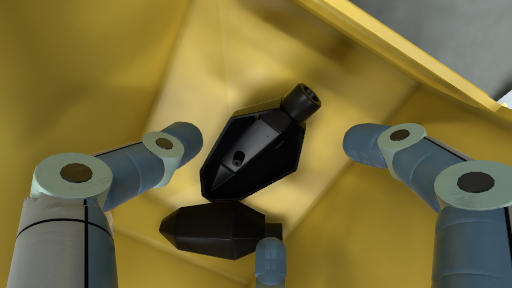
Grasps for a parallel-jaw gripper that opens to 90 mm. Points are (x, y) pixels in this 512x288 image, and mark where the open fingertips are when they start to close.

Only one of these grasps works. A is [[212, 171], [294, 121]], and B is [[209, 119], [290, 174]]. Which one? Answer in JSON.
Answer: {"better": "B", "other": "too_narrow"}

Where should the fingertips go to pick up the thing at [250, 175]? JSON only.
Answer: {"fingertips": [[206, 119], [301, 169]]}

